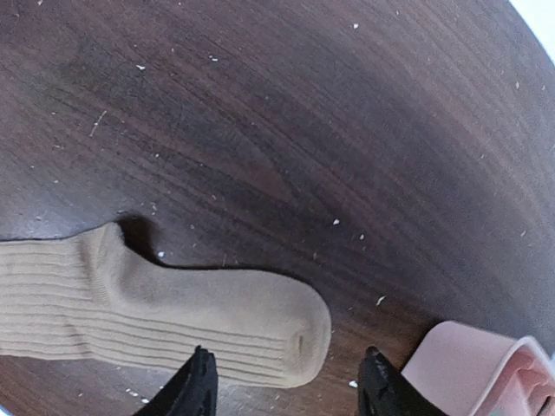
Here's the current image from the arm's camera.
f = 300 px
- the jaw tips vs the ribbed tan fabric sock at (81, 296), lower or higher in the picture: lower
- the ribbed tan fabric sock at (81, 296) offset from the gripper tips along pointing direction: 5cm
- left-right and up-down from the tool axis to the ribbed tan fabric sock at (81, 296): left: 12cm, down: 2cm
